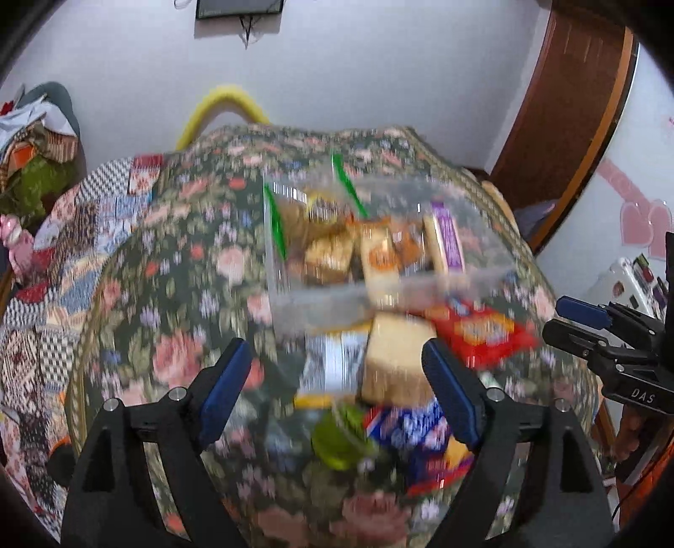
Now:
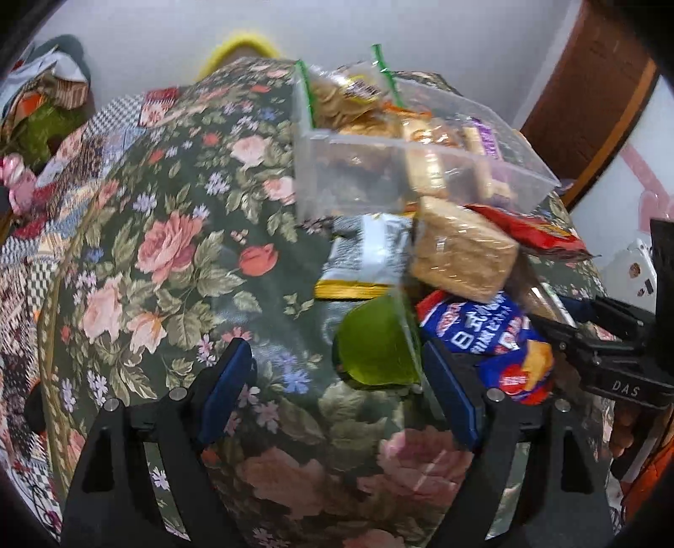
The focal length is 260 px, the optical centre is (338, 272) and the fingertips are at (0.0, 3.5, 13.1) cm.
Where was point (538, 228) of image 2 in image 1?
[477, 334]
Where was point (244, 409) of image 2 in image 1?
[252, 483]
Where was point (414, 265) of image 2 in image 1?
[362, 389]
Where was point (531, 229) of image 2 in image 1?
[469, 337]
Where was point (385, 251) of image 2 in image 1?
[343, 372]
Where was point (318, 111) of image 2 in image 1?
[286, 232]
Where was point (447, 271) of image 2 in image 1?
[386, 393]
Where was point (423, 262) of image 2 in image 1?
[367, 388]
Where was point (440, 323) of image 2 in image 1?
[383, 426]
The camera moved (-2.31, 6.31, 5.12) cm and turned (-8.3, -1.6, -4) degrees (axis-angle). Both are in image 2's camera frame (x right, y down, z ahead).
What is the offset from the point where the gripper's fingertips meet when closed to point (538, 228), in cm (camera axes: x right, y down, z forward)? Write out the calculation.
Match in image 1: (477, 334)
Lens distortion: too large to triangulate
Depth by eye ≈ 13.3 cm
Right of the camera ≈ 13.3 cm
Down from the camera ≈ -3.0 cm
From the fingertips = (right, down, depth) − fingertips = (13.3, -3.0, 13.3) − (0.0, 3.5, 13.1) = (13.3, -6.5, 0.2) cm
If I closed now, would that point be between the fingertips? no
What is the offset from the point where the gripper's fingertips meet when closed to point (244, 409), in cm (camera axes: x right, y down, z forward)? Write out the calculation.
Match in image 1: (252, 483)
Lens distortion: too large to triangulate
Depth by eye ≈ 11.3 cm
Right of the camera ≈ -4.8 cm
Down from the camera ≈ 7.0 cm
From the fingertips = (right, down, depth) − fingertips = (-4.8, 7.0, 11.3) − (0.0, 3.5, 13.1) = (-4.8, 3.5, -1.8) cm
If I closed now, would that point be between the fingertips? no
